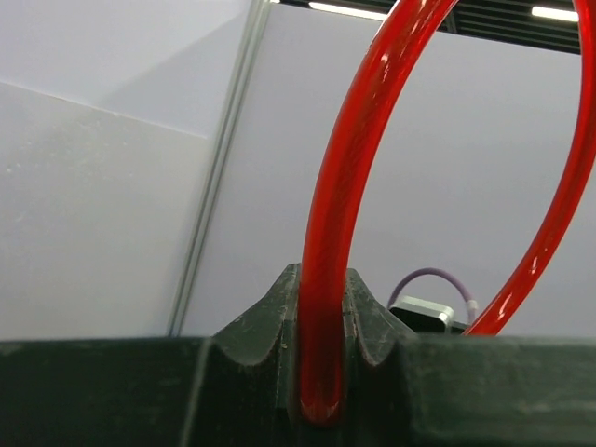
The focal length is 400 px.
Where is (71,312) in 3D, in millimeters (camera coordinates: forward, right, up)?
(803, -436, -172)

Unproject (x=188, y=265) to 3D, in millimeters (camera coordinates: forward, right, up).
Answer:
(1052, -278, -109)

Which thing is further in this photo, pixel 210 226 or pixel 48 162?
pixel 210 226

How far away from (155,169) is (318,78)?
0.404 m

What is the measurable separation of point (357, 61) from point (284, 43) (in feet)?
0.618

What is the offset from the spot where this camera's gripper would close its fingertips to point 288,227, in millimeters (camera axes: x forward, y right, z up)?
(793, -28, 9)

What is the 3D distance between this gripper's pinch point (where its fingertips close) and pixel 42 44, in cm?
66.1

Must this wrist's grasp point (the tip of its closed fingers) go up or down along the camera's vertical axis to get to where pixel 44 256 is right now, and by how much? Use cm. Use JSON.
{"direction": "down", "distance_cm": 3.8}

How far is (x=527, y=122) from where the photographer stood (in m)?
0.718

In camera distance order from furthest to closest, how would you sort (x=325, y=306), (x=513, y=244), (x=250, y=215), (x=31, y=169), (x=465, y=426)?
(x=250, y=215), (x=513, y=244), (x=31, y=169), (x=325, y=306), (x=465, y=426)

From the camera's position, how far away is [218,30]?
34.84 inches

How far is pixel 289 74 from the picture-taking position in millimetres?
933

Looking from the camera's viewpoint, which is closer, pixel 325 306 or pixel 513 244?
pixel 325 306

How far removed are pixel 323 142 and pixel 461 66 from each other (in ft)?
1.053

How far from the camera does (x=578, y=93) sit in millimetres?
683

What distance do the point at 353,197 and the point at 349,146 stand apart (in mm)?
13

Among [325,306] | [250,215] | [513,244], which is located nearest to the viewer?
[325,306]

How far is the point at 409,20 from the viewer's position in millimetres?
96

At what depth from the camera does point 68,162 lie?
700mm

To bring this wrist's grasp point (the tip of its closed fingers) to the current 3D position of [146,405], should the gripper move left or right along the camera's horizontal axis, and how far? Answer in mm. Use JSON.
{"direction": "left", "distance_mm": 19}

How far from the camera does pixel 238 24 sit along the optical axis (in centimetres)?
93.2

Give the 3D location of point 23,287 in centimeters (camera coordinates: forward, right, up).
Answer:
(70.5, -46.0, -10.7)

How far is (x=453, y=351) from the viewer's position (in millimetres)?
33

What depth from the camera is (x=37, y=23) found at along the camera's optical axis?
1.965 ft

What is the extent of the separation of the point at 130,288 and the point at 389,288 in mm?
570

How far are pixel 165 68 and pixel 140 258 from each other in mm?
405

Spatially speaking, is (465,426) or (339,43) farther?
(339,43)
